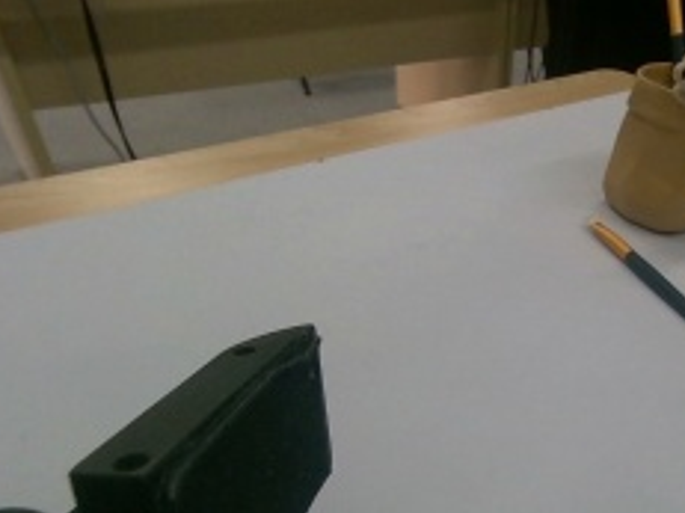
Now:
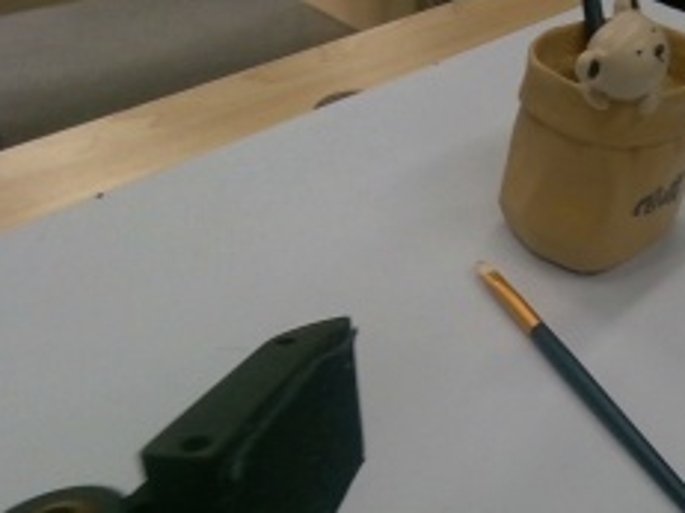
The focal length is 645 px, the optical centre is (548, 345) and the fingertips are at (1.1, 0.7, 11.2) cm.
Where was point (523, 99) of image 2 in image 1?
[631, 104]
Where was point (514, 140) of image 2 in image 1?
[620, 135]
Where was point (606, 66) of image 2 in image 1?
out of view
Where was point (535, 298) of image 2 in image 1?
[628, 239]
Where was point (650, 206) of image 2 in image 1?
out of view
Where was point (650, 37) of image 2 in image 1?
out of view
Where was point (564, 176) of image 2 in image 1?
[655, 155]
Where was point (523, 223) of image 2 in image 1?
[620, 196]
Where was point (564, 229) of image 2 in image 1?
[652, 195]
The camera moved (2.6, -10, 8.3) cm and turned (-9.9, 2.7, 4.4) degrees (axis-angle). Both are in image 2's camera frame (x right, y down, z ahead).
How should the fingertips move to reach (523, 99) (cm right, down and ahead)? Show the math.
Same point in image 1: (631, 104)
Lens distortion: small
With the camera's turn undone = (631, 104) rotated by (9.9, -2.7, -4.4) degrees = (581, -37)
Parallax in y = -37 - 99 = -136 px
Pixels from centre = -37 - 345 = -382 px
Depth = (focal length * move down - pixels from centre * move ahead) / parallax = (645 * (-10) - (-382) * 8.3) / (-136) = (-6450 - (-3170.6)) / (-136) = -3279.4 / (-136) = 24.1 cm
Right of the camera = (x - centre x) * depth / focal length = (523 - 548) * 24.1 / 645 = -0.9 cm
Down from the camera = (y - centre y) * depth / focal length = (99 - 345) * 24.1 / 645 = -9.2 cm
From the fingertips = (right, down, depth) - fingertips = (-0.9, -9.2, 24.1) - (1.1, 0.7, 11.2) = (-2.0, -9.9, 12.9) cm
Between the fingers? no
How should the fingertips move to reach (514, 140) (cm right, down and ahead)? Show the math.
Same point in image 1: (620, 135)
Lens distortion: small
With the camera's turn undone = (620, 135) rotated by (9.9, -2.7, -4.4) degrees = (572, 0)
Parallax in y = 0 - 140 = -140 px
Pixels from centre = 0 - 345 = -345 px
Depth = (focal length * move down - pixels from centre * move ahead) / parallax = (645 * (-10) - (-345) * 8.3) / (-140) = (-6450 - (-2863.5)) / (-140) = -3586.5 / (-140) = 25.6 cm
Right of the camera = (x - centre x) * depth / focal length = (514 - 548) * 25.6 / 645 = -1.3 cm
Down from the camera = (y - centre y) * depth / focal length = (140 - 345) * 25.6 / 645 = -8.1 cm
From the fingertips = (right, down, depth) - fingertips = (-1.3, -8.1, 25.6) - (1.1, 0.7, 11.2) = (-2.4, -8.8, 14.4) cm
Between the fingers? no
